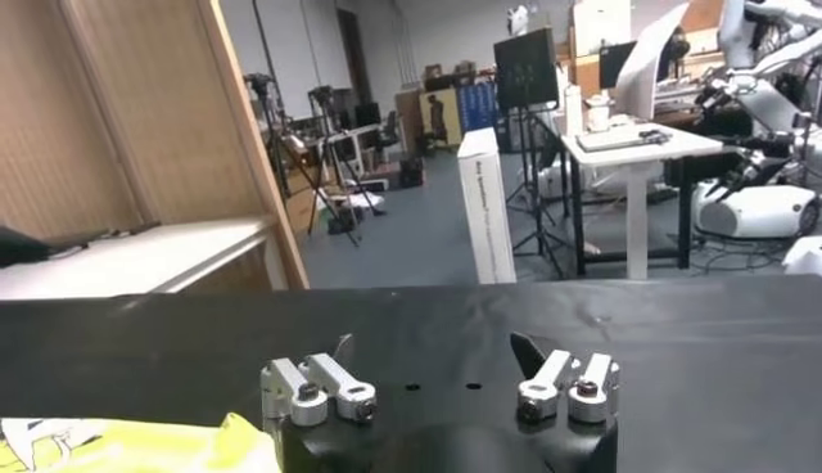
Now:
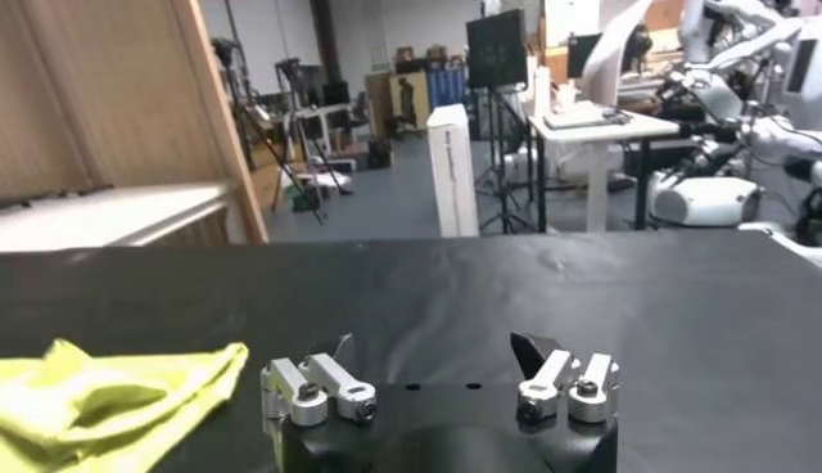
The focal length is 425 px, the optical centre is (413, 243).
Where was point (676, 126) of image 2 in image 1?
[719, 144]
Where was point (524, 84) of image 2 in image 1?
[555, 102]
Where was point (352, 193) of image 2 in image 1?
[385, 213]
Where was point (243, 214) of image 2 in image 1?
[280, 246]
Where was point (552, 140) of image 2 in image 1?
[587, 164]
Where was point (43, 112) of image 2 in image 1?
[99, 156]
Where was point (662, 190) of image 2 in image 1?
[707, 203]
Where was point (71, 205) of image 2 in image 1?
[124, 244]
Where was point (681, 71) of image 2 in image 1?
[723, 78]
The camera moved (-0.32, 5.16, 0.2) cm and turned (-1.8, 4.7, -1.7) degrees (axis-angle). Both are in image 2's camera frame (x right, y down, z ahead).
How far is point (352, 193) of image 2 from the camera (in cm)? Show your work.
Match in image 1: (385, 213)
Lens distortion: small
Corrected for the turn = (385, 213) rotated by (1.8, -4.7, 1.7) degrees = (351, 198)
Disparity in y = 198 − 193 = 5 px, too small to triangulate
Depth by eye ≈ 431.0 cm
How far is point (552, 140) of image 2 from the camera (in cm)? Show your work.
Match in image 1: (587, 164)
Lens distortion: small
Corrected for the turn = (587, 164) rotated by (1.8, -4.7, 1.7) degrees = (551, 157)
Disparity in y = 157 − 140 = 17 px
Pixels from centre = 157 − 243 = -86 px
Depth = (focal length × move down − pixels from centre × move ahead) ÷ disparity = (425 × 5.16 − (-86) × 0.2) ÷ 17 = (2193 − (-17.2)) ÷ 17 = 2210.2 ÷ 17 = 130.0 cm
